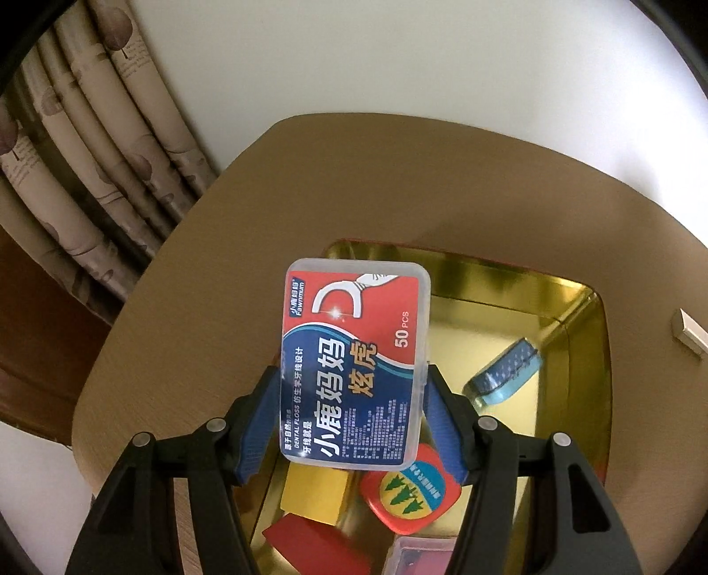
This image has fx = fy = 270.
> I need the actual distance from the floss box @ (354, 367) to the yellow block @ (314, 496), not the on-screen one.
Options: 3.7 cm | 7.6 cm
7.6 cm
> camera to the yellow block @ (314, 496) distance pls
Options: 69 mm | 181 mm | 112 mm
112 mm
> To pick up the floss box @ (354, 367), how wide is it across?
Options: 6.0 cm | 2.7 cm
6.0 cm
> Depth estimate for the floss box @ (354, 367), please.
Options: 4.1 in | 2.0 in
4.1 in
